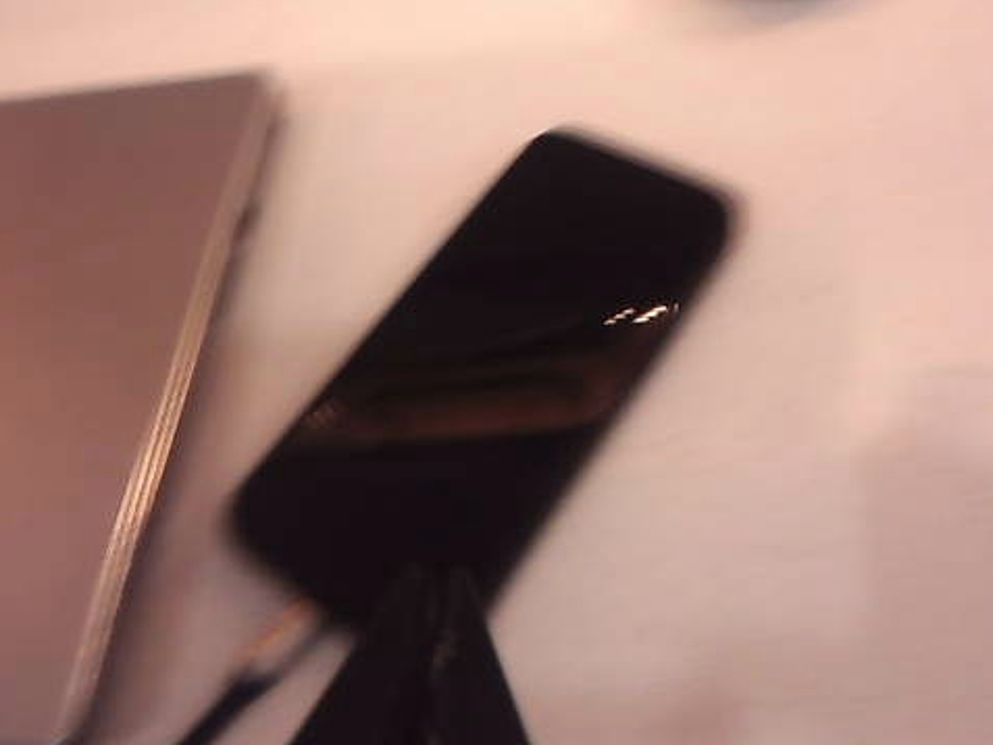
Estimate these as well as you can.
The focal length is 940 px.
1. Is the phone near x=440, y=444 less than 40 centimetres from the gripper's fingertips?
yes
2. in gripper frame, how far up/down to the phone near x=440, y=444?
down: 10.2 centimetres
